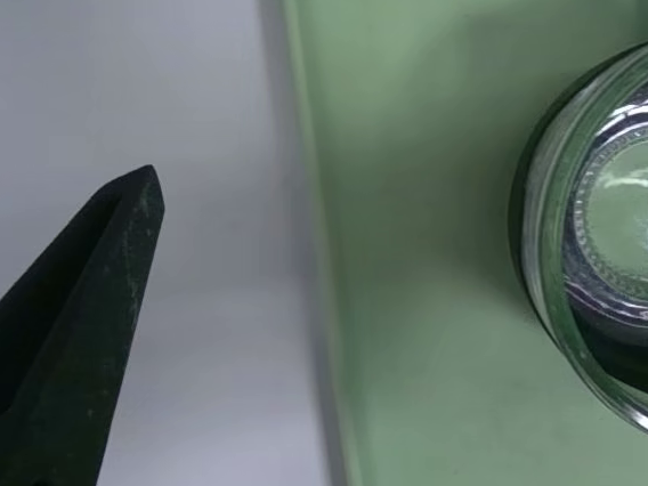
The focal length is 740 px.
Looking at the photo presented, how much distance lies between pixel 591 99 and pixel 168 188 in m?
0.10

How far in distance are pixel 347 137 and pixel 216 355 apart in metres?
0.06

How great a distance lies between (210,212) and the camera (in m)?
0.18

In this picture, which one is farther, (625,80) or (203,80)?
(203,80)

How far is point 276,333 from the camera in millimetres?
181

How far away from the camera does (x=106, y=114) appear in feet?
0.58

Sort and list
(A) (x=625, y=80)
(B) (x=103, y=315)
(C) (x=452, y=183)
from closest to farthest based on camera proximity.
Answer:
(B) (x=103, y=315)
(A) (x=625, y=80)
(C) (x=452, y=183)

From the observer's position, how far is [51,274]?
0.10 m

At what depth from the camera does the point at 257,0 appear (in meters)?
0.17

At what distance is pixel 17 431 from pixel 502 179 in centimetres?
12.4

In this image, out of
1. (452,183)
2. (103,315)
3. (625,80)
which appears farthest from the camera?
(452,183)

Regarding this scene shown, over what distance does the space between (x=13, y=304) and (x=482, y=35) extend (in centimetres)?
11.8

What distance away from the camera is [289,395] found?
0.601 ft

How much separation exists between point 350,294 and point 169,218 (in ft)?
0.15

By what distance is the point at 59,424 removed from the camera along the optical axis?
0.08m

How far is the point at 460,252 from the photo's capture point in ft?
0.57

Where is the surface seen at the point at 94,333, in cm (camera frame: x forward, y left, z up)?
(9.5, 2.9, -1.1)

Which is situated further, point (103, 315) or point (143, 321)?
point (143, 321)

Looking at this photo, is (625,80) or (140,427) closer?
(625,80)

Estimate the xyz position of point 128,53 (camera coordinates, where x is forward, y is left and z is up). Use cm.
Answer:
(17.4, 4.6, 4.5)

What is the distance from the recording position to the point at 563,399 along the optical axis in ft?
0.58

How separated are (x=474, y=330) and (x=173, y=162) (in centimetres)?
8.2

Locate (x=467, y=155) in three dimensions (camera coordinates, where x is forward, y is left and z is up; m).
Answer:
(0.170, -0.034, 0.020)
